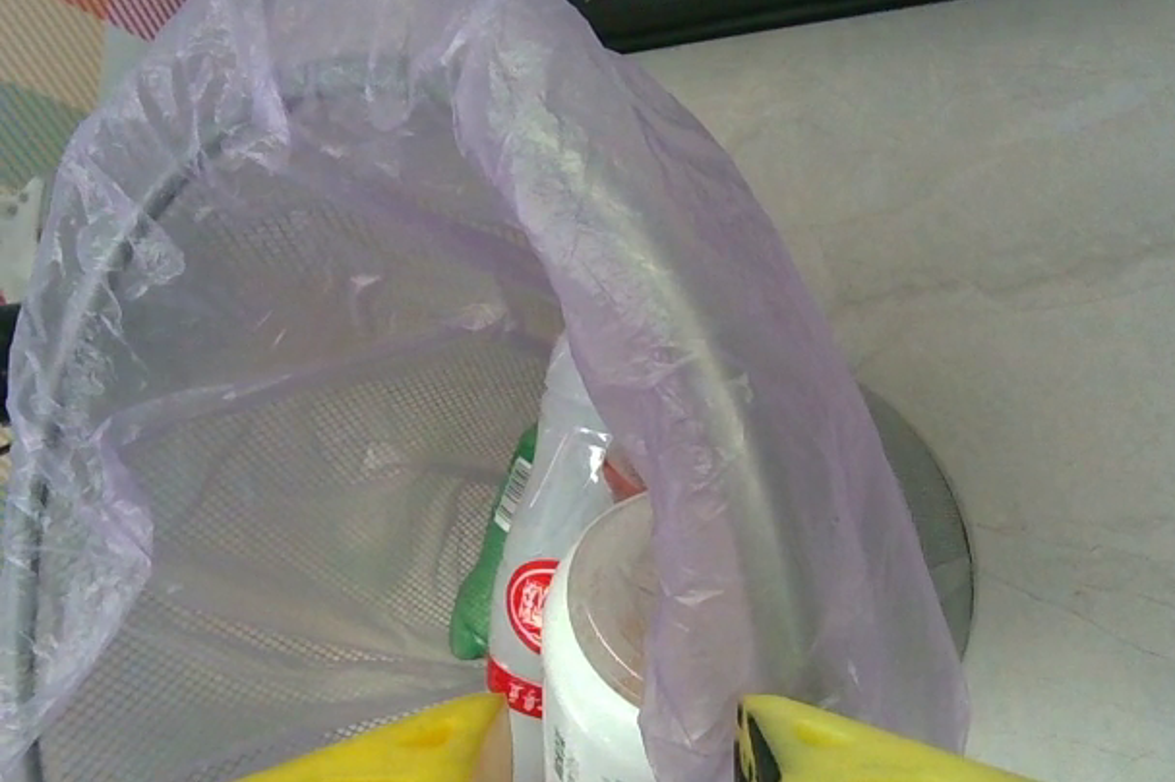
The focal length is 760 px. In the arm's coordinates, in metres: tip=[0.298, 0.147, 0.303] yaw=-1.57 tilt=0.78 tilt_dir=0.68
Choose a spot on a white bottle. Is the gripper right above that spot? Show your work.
White bottle: at (597, 707)
Going straight down, the gripper lands at: (658, 719)
Error right in the image ≈ -0.032 m
Error up in the image ≈ -0.008 m
Image right, in the arm's axes = (cos(yaw), sin(yaw)) = (cos(-1.57), sin(-1.57)) = (0.001, -1.000)
Image up, in the arm's axes = (-sin(yaw), cos(yaw)) = (1.000, 0.001)
Move = error right * image right + error up * image up = -0.032 * (0.001, -1.000) + (-0.008) * (1.000, 0.001) = (-0.008, 0.032) m
Goal = tip + move = (0.298, 0.147) + (-0.008, 0.032) = (0.290, 0.179) m
Length of the move = sqrt((-0.008)^2 + 0.032^2) = 0.033 m
Lined up (within 0.02 m)? 0.033 >= 0.02, so no
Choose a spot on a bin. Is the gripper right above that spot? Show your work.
Bin: at (721, 378)
Going straight down, the gripper lands at: (658, 719)
Error right in the image ≈ 0.011 m
Error up in the image ≈ 0.044 m
Image right, in the arm's axes = (cos(yaw), sin(yaw)) = (cos(-1.57), sin(-1.57)) = (0.001, -1.000)
Image up, in the arm's axes = (-sin(yaw), cos(yaw)) = (1.000, 0.001)
Move = error right * image right + error up * image up = 0.011 * (0.001, -1.000) + 0.044 * (1.000, 0.001) = (0.044, -0.011) m
Goal = tip + move = (0.298, 0.147) + (0.044, -0.011) = (0.342, 0.136) m
Length of the move = sqrt(0.044^2 + (-0.011)^2) = 0.045 m
Lined up (within 0.02 m)? 0.045 >= 0.02, so no
